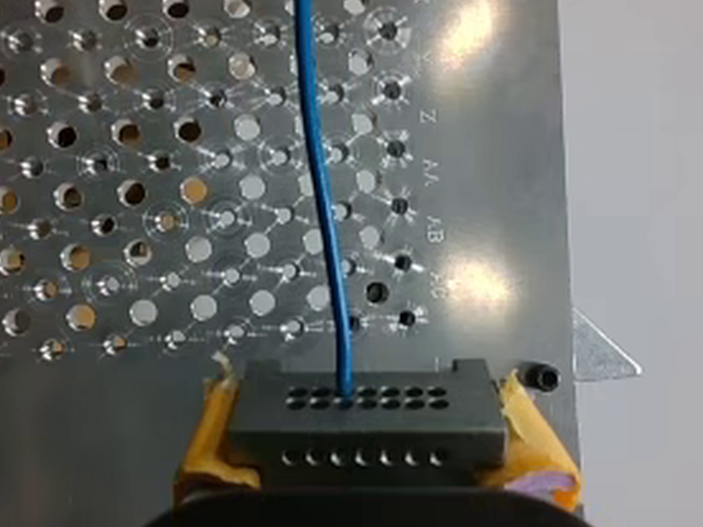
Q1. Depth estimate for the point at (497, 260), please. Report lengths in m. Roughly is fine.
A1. 0.27m

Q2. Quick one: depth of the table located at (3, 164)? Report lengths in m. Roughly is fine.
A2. 0.25m

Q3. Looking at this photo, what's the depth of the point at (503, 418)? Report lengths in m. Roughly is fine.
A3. 0.12m

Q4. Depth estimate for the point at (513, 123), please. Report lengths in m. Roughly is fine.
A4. 0.27m

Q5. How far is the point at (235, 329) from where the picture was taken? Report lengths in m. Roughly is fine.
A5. 0.26m

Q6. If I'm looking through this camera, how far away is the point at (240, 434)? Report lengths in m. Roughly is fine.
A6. 0.12m

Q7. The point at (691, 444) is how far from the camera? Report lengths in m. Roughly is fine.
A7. 0.30m

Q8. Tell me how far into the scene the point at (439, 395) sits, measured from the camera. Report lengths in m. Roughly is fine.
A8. 0.13m

